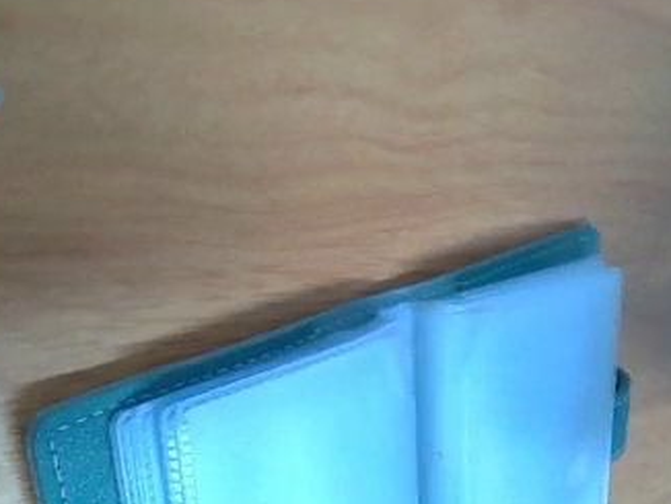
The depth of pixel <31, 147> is 4.7 inches.
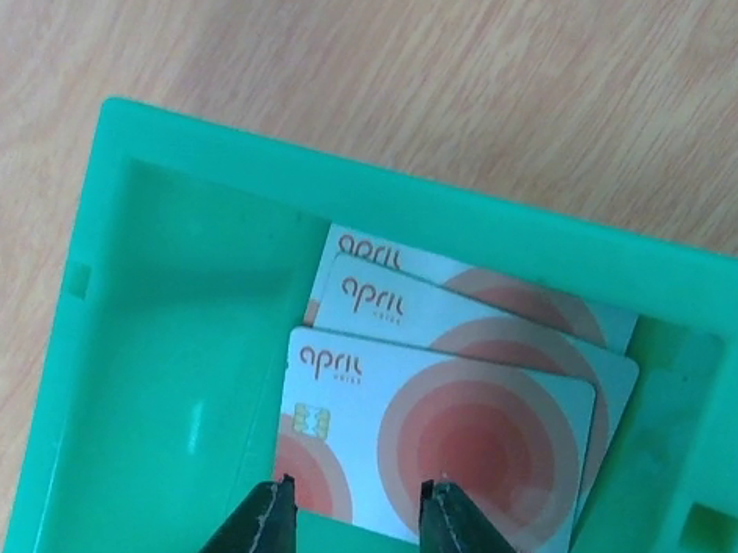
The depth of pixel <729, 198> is 5.8 inches.
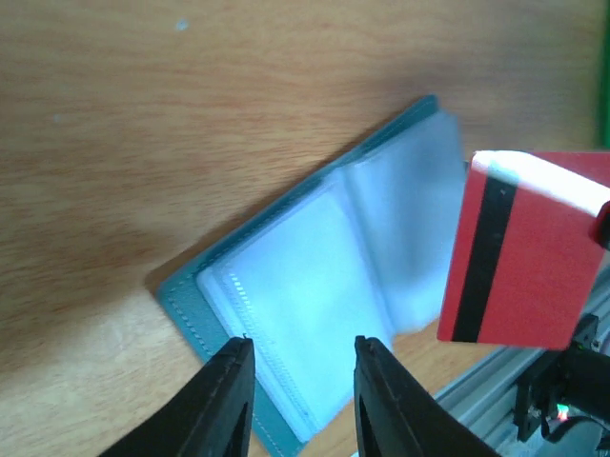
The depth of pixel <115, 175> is 4.1 inches.
